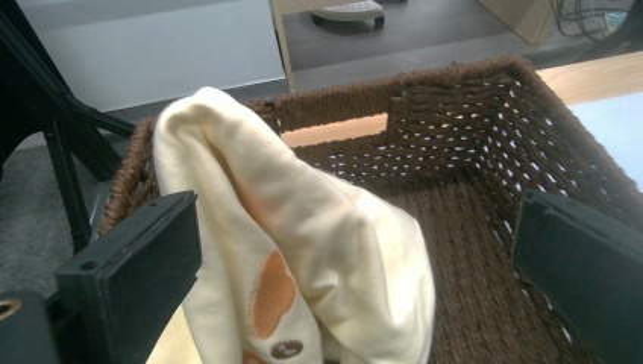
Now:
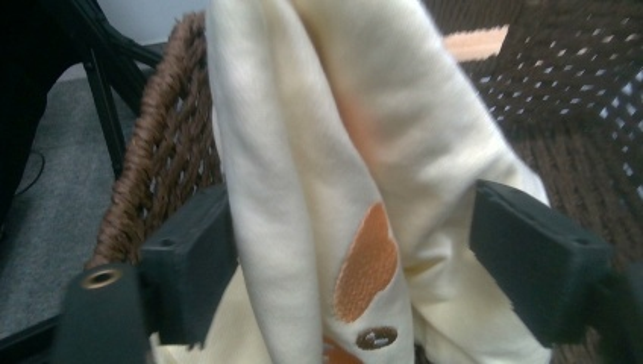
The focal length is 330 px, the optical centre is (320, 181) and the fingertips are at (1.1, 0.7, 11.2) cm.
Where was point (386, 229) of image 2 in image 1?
[284, 268]
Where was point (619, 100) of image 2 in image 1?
[483, 157]
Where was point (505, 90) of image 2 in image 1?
[400, 154]
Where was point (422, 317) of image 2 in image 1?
[333, 336]
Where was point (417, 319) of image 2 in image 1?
[331, 339]
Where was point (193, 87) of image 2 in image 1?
[150, 172]
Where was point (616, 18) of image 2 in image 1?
[458, 105]
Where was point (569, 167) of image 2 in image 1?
[456, 209]
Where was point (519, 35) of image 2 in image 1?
[395, 118]
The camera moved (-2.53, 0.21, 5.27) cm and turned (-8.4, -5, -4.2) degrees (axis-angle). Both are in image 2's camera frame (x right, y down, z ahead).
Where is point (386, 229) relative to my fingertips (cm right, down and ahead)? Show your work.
Match in image 1: (284, 268)
Lens distortion: small
Without the rotation = (284, 268) rotated by (8.4, 5, 4.2) degrees = (309, 216)
Shift in x = 309 - 386 = -77 px
Pixels from centre = 309 - 320 = -11 px
Depth = (focal length * move right - pixels from centre * move ahead) / shift = (330 * (-2.53) - (-11) * 5.27) / (-77) = (-834.9 - (-57.97)) / (-77) = -776.93 / (-77) = 10.1 cm
Right of the camera = (x - centre x) * depth / focal length = (386 - 320) * 10.1 / 330 = 2.0 cm
Down from the camera = (y - centre y) * depth / focal length = (229 - 181) * 10.1 / 330 = 1.5 cm
Offset = (right, down, depth) - fingertips = (2.0, 1.5, 10.1) - (1.1, 0.7, 11.2) = (0.9, 0.8, -1.1) cm
Is that point where the fingertips would close? yes
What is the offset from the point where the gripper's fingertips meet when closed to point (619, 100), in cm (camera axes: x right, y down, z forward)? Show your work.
Match in image 1: (483, 157)
Lens distortion: small
Without the rotation = (483, 157) rotated by (8.4, 5, 4.2) degrees = (528, 119)
Shift in x = 528 - 619 = -91 px
Pixels from centre = 528 - 320 = 208 px
Depth = (focal length * move right - pixels from centre * move ahead) / shift = (330 * (-2.53) - 208 * 5.27) / (-91) = (-834.9 - 1096.16) / (-91) = -1931.06 / (-91) = 21.2 cm
Right of the camera ~ 19.4 cm
Down from the camera ~ -5.3 cm
Offset = (right, down, depth) - fingertips = (19.4, -5.3, 21.2) - (1.1, 0.7, 11.2) = (18.3, -6.0, 10.0) cm
Is that point where the fingertips would close? no
